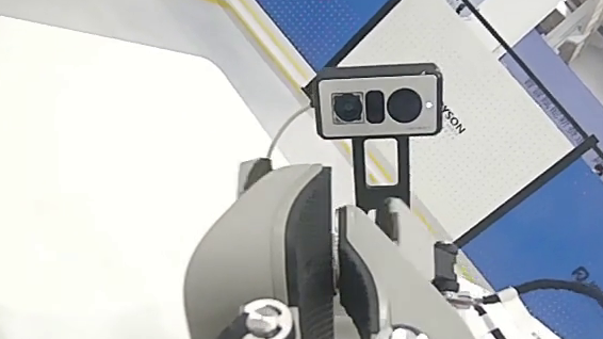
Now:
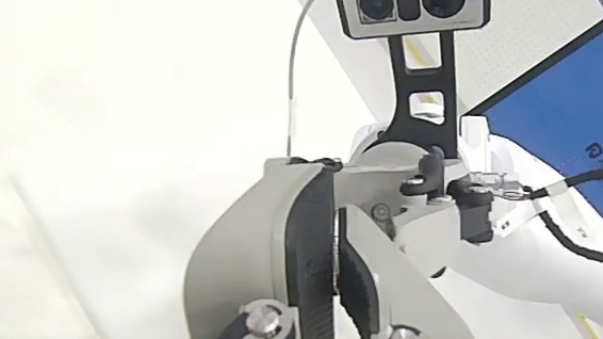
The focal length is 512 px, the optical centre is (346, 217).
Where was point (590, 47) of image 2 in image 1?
[561, 178]
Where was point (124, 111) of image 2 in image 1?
[110, 261]
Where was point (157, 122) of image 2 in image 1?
[141, 270]
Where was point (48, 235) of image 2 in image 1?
out of view
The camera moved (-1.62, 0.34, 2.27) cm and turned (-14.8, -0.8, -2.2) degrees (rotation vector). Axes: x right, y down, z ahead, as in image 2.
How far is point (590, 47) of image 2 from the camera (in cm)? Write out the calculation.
Same point in image 1: (561, 178)
Lens distortion: small
Without the rotation = (561, 178) rotated by (14.8, 0.8, 2.2) degrees = (585, 48)
Parallax in x = 585 - 590 = -5 px, too small to triangulate
Depth: about 279.8 cm
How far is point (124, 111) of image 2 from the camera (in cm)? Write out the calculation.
Same point in image 1: (110, 261)
Lens distortion: small
Without the rotation = (110, 261) rotated by (14.8, 0.8, 2.2) degrees = (117, 119)
Parallax in y = 119 - 111 = 8 px, too small to triangulate
Depth: about 38.4 cm
